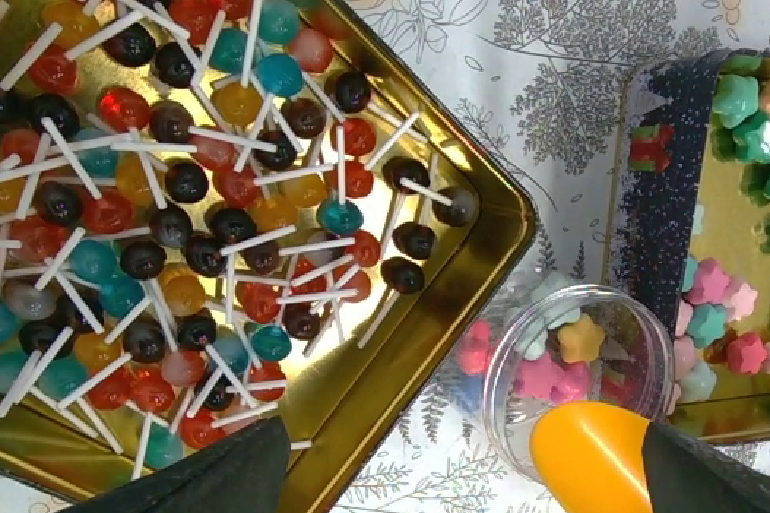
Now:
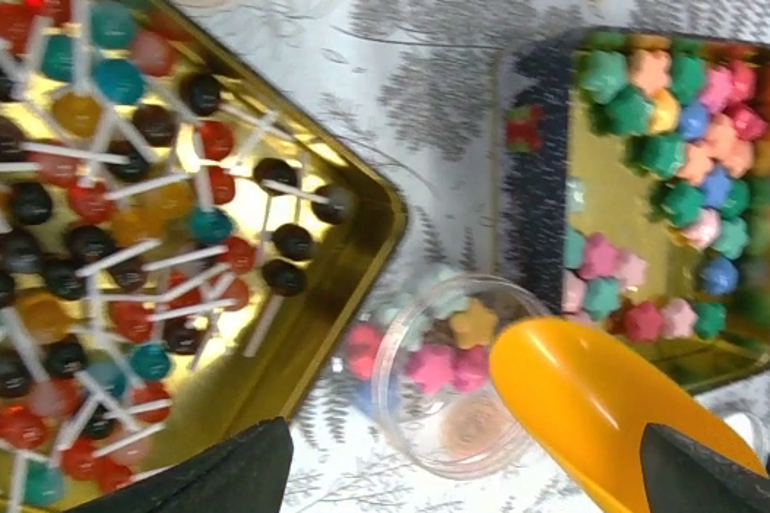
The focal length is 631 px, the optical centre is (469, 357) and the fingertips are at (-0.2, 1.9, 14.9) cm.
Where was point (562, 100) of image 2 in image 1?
[699, 122]
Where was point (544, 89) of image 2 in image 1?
[678, 110]
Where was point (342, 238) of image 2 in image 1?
[460, 241]
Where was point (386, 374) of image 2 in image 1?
[495, 377]
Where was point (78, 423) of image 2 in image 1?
[202, 393]
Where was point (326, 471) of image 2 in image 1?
[416, 468]
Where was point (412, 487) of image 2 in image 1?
[496, 494]
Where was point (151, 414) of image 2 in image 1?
[265, 393]
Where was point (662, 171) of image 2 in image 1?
out of view
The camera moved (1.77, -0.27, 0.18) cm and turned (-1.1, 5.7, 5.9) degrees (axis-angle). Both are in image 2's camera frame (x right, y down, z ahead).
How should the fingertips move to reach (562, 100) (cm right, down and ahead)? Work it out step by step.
Same point in image 1: (699, 122)
Lens distortion: small
With the camera's turn undone = (699, 122) rotated by (1.1, -5.7, -5.9) degrees = (607, 96)
Parallax in x = 607 - 562 = 45 px
Pixels from centre = 607 - 469 = 138 px
Depth = (focal length * move right - pixels from centre * move ahead) / parallax = (631 * 1.77 - 138 * 0.18) / 45 = (1116.87 - 24.84) / 45 = 1092.03 / 45 = 24.3 cm
Right of the camera = (x - centre x) * depth / focal length = (562 - 469) * 24.3 / 631 = 3.6 cm
Down from the camera = (y - centre y) * depth / focal length = (100 - 357) * 24.3 / 631 = -9.9 cm
From the fingertips = (right, down, depth) - fingertips = (3.6, -9.9, 24.3) - (-0.2, 1.9, 14.9) = (3.8, -11.8, 9.4) cm
If I closed now, would that point be between the fingertips? no
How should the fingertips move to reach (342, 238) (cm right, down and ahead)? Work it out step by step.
Same point in image 1: (460, 241)
Lens distortion: small
With the camera's turn undone = (460, 241) rotated by (1.1, -5.7, -5.9) degrees = (384, 232)
Parallax in x = 384 - 342 = 42 px
Pixels from centre = 384 - 469 = -85 px
Depth = (focal length * move right - pixels from centre * move ahead) / parallax = (631 * 1.77 - (-85) * 0.18) / 42 = (1116.87 - (-15.3)) / 42 = 1132.17 / 42 = 27.0 cm
Right of the camera = (x - centre x) * depth / focal length = (342 - 469) * 27.0 / 631 = -5.4 cm
Down from the camera = (y - centre y) * depth / focal length = (238 - 357) * 27.0 / 631 = -5.1 cm
From the fingertips = (right, down, depth) - fingertips = (-5.4, -5.1, 27.0) - (-0.2, 1.9, 14.9) = (-5.2, -7.0, 12.1) cm
If I closed now, would that point be between the fingertips? no
